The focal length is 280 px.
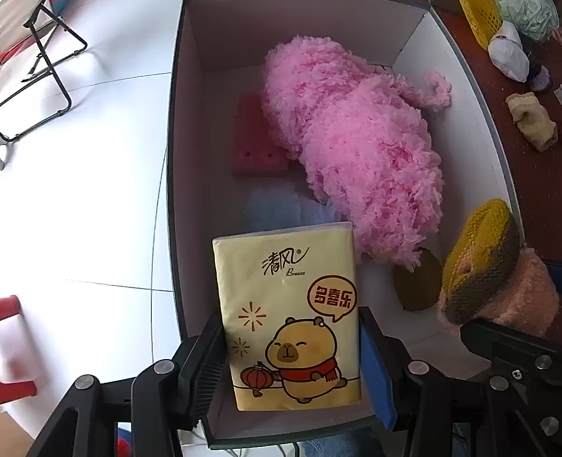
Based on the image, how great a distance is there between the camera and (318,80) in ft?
0.475

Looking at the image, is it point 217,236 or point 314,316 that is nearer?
point 314,316

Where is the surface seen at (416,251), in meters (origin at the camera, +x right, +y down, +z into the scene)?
(0.075, 0.012, 0.143)

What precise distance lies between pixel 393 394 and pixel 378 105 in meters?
0.137

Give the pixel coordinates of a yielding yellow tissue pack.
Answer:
(290, 320)

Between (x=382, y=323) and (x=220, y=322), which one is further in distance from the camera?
(x=382, y=323)

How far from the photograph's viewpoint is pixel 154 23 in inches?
32.13

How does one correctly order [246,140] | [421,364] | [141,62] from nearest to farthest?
1. [421,364]
2. [246,140]
3. [141,62]

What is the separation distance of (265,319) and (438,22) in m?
0.232

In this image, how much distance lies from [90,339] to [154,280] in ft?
0.957

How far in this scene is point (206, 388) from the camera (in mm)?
75

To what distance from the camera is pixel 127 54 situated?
0.786 m

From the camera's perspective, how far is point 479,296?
0.084m

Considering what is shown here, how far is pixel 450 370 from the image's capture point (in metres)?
0.129

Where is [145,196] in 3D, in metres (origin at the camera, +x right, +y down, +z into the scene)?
(-0.371, -0.091, 0.708)

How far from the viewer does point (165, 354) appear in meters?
0.645

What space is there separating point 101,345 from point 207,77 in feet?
2.516

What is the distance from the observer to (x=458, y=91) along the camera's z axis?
0.499ft
